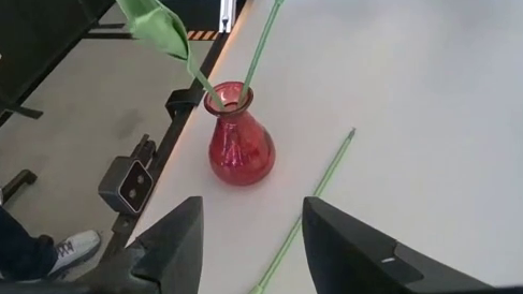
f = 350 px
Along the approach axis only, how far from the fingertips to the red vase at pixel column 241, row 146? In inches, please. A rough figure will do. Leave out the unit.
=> 9
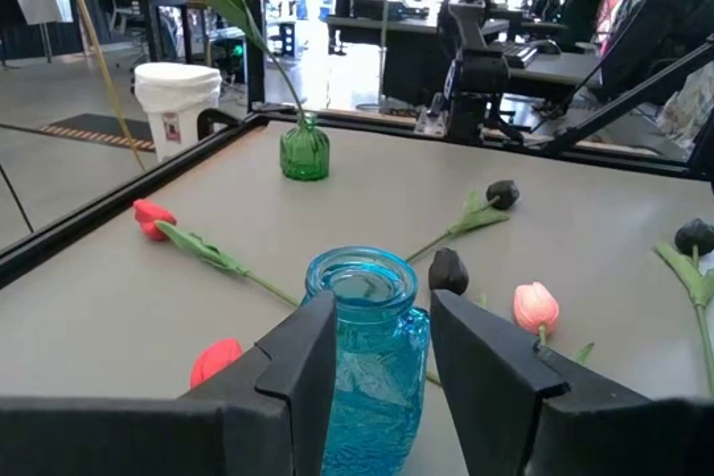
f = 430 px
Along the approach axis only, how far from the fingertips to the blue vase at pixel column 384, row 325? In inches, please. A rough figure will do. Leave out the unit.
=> 2
